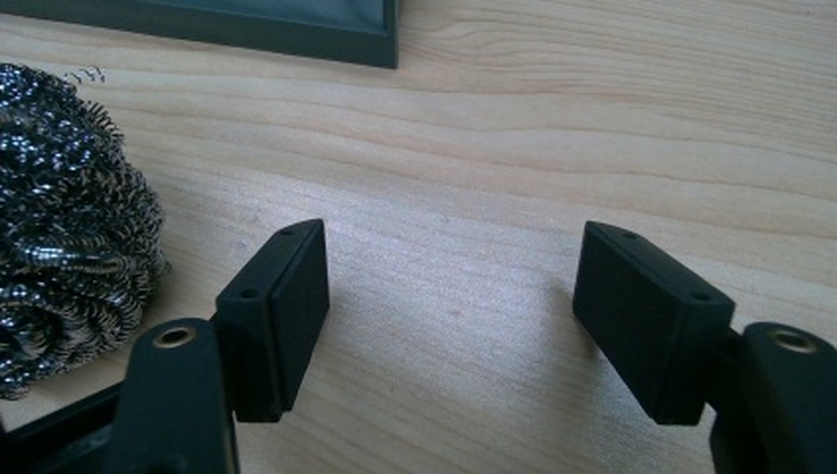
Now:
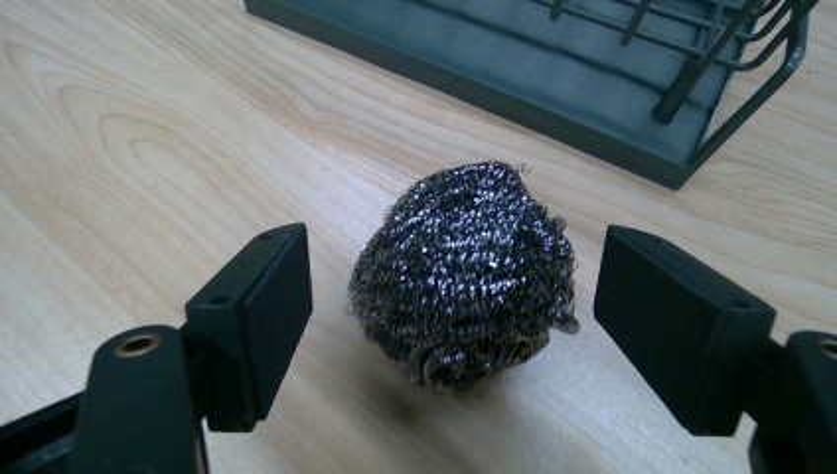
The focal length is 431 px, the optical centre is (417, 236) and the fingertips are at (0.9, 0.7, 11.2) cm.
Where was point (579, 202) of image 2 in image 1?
[273, 112]
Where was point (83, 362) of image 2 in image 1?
out of view
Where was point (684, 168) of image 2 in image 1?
[383, 37]
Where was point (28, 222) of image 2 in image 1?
out of view
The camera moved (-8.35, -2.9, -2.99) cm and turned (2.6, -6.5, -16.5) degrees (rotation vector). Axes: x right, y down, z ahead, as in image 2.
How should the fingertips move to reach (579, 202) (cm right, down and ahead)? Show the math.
In image 1: (273, 112)
Lens distortion: small
With the camera's turn undone = (273, 112) rotated by (-2.6, 6.5, 16.5) degrees = (363, 108)
Disparity in x = 363 - 579 = -216 px
Pixels from centre = 363 - 417 = -54 px
Depth = (focal length * move right - pixels from centre * move ahead) / disparity = (431 * (-8.35) - (-54) * (-2.99)) / (-216) = (-3598.85 - 161.46) / (-216) = -3760.31 / (-216) = 17.4 cm
Right of the camera = (x - centre x) * depth / focal length = (579 - 417) * 17.4 / 431 = 6.5 cm
Down from the camera = (y - centre y) * depth / focal length = (202 - 236) * 17.4 / 431 = -1.4 cm
From the fingertips = (right, down, depth) - fingertips = (6.5, -1.4, 17.4) - (0.9, 0.7, 11.2) = (5.6, -2.1, 6.2) cm
If I closed now, would that point be between the fingertips? no
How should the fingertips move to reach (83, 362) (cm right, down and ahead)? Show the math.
In image 1: out of view, so can't triangulate
Depth by eye: about 13.1 cm
Right of the camera: about -10.3 cm
Down from the camera: about 3.9 cm
From the fingertips = (right, down, depth) - fingertips = (-10.3, 3.9, 13.1) - (0.9, 0.7, 11.2) = (-11.2, 3.2, 1.9) cm
If I closed now, would that point be between the fingertips? no
